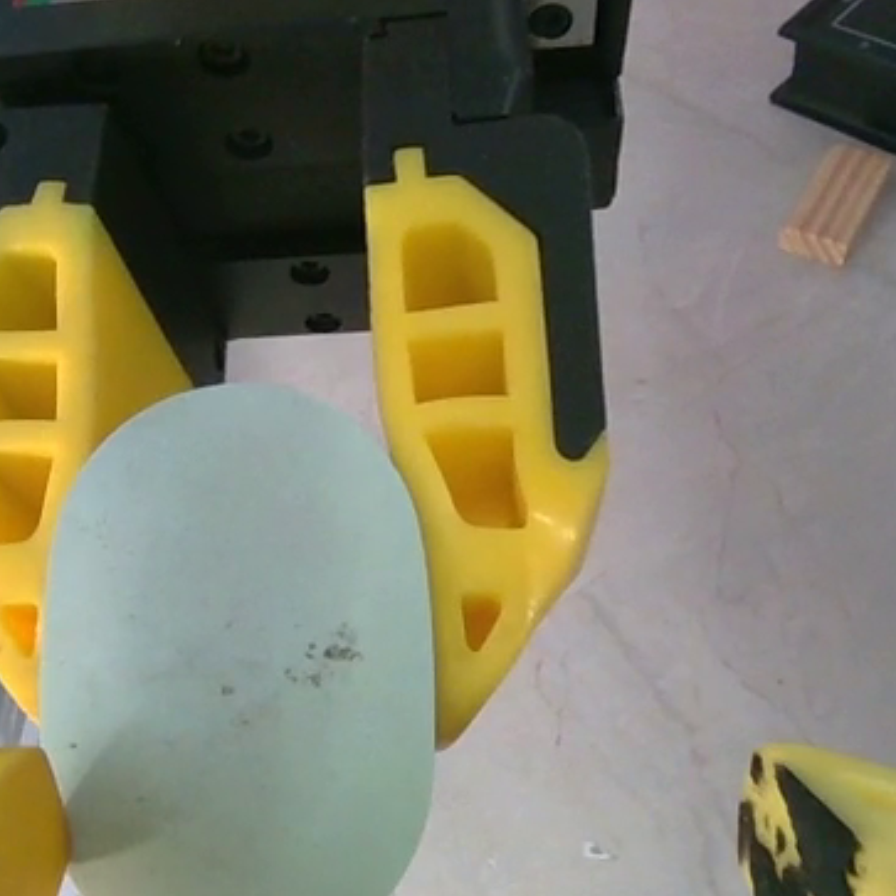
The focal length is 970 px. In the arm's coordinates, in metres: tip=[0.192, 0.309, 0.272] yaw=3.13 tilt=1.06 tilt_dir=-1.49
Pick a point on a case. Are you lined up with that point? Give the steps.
Case: pixel (233, 680)
Where the gripper would land if lowered vertically: (396, 801)
Offset right in the image: about -0.015 m
Offset up in the image: about 0.011 m
Image right, in the arm's axes = (cos(yaw), sin(yaw)) = (cos(3.13), sin(3.13)) = (-1.000, 0.012)
Image up, in the arm's axes = (-sin(yaw), cos(yaw)) = (-0.012, -1.000)
Move = offset right * image right + offset up * image up = -0.015 * (-1.000, 0.012) + 0.011 * (-0.012, -1.000) = (0.015, -0.011) m
Target = tip + move = (0.192, 0.309) + (0.015, -0.011) = (0.207, 0.298) m
Distance to move = sqrt(0.015^2 + (-0.011)^2) = 0.019 m
Lined up (within 0.02 m)? 0.019 < 0.02, so yes
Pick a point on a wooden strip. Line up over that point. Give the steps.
Wooden strip: pixel (830, 206)
Where the gripper would land if lowered vertically: (396, 801)
Offset right in the image: about 0.162 m
Offset up in the image: about 0.306 m
Image right, in the arm's axes = (cos(yaw), sin(yaw)) = (cos(3.13), sin(3.13)) = (-1.000, 0.012)
Image up, in the arm's axes = (-sin(yaw), cos(yaw)) = (-0.012, -1.000)
Move = offset right * image right + offset up * image up = 0.162 * (-1.000, 0.012) + 0.306 * (-0.012, -1.000) = (-0.166, -0.304) m
Target = tip + move = (0.192, 0.309) + (-0.166, -0.304) = (0.026, 0.005) m
Distance to move = sqrt((-0.166)^2 + (-0.304)^2) = 0.346 m
Already lined up (within 0.02 m)? 0.346 >= 0.02, so no
